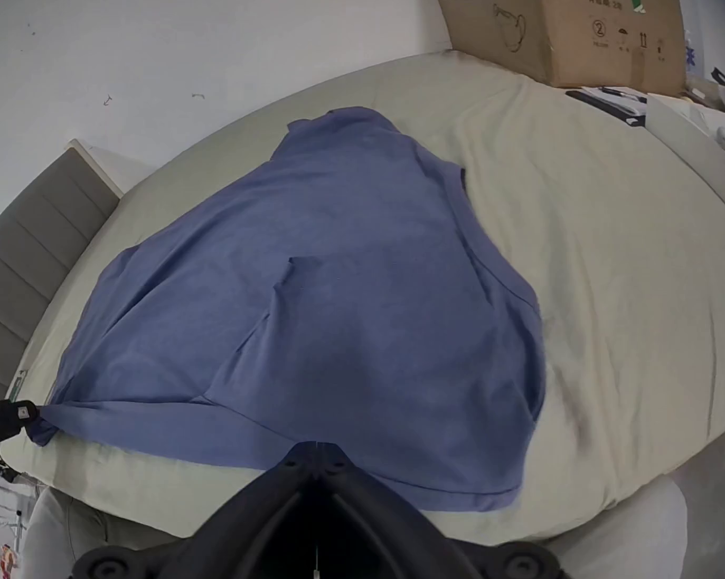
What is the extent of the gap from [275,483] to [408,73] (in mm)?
894

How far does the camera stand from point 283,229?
0.33 metres

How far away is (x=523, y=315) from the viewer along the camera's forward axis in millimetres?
190

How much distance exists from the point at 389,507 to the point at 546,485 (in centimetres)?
13.3

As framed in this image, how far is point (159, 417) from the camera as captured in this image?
0.21 meters

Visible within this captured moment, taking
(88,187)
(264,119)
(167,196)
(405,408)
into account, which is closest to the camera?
(405,408)

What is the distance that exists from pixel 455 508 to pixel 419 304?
0.14m

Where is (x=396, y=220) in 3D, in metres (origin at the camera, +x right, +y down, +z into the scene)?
(0.034, -0.066, 0.285)

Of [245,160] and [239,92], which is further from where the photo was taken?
[239,92]

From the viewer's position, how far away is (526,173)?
291 millimetres

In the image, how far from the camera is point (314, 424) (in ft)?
0.59

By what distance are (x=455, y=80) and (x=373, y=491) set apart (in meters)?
0.73

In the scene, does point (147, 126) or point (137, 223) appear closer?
point (137, 223)

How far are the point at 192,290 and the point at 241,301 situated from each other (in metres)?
0.09

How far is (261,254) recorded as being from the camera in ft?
1.03

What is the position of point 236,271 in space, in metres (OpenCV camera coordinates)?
(-0.136, -0.021, 0.306)

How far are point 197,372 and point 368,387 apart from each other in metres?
0.16

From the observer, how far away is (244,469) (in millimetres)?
177

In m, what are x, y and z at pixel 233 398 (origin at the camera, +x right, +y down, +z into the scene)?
(-0.097, 0.084, 0.204)

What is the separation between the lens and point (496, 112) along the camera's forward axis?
1.315 ft

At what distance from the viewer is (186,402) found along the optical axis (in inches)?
8.47

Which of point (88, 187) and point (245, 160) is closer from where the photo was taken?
point (245, 160)

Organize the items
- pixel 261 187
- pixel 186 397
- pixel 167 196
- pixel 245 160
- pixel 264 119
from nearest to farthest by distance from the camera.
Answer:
pixel 186 397, pixel 261 187, pixel 245 160, pixel 167 196, pixel 264 119
